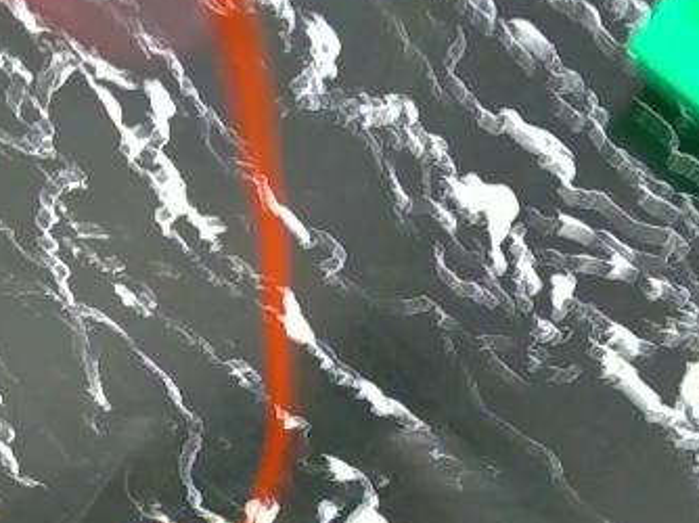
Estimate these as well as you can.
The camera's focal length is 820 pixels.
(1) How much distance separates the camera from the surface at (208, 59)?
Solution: It's 0.496 metres away.
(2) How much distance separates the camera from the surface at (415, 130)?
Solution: It's 0.475 metres away.
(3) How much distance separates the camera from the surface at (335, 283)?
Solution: It's 0.416 metres away.
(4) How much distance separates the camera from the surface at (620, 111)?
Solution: It's 0.492 metres away.
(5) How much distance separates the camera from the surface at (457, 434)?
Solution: It's 0.376 metres away.
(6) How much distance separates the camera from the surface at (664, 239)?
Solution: It's 0.444 metres away.
